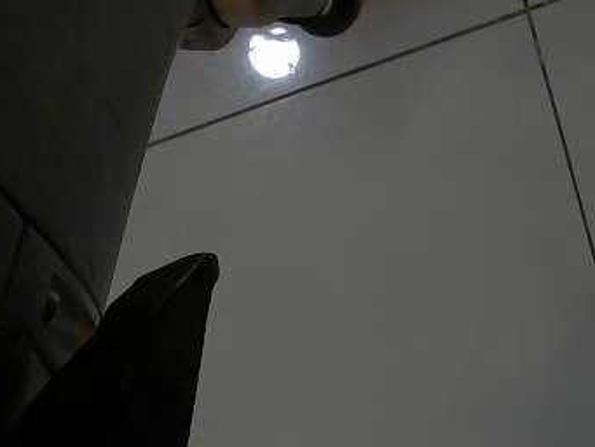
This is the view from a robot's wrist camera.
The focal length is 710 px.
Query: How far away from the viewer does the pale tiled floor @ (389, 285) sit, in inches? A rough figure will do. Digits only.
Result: 25
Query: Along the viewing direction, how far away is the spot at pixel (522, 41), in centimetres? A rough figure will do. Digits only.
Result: 53
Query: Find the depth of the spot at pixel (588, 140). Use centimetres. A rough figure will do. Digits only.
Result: 55
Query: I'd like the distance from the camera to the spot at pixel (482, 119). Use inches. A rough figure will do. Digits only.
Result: 22
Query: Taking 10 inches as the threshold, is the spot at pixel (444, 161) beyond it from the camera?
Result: yes
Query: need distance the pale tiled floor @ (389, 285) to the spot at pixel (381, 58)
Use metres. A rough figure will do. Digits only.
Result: 0.20
